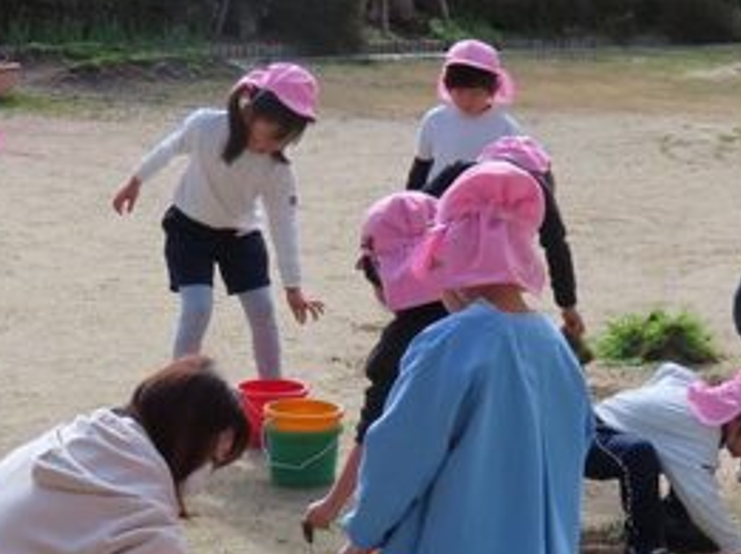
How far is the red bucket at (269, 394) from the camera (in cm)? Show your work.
Edge pixels: (255, 377), (255, 448)
Physical size ≈ 22.8 cm
Size in the image = 448 - 377 = 71 px
Focal length ≈ 1980 px
Depth = focal length × physical size / size in the image = 1980 × 22.8 / 71 = 635.8 cm
